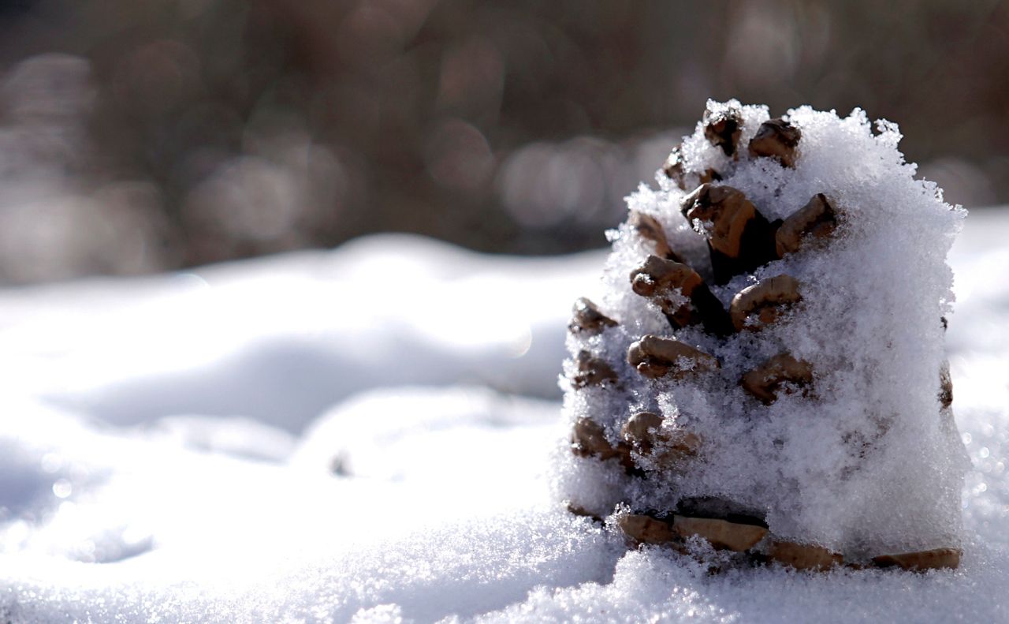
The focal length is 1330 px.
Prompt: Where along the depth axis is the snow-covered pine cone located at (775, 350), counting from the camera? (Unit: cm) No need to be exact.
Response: ~18 cm.

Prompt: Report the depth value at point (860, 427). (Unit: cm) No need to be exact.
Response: ~18 cm.

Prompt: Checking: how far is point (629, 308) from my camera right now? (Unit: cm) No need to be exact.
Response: ~20 cm.

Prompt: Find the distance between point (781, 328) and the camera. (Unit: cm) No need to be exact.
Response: ~18 cm.

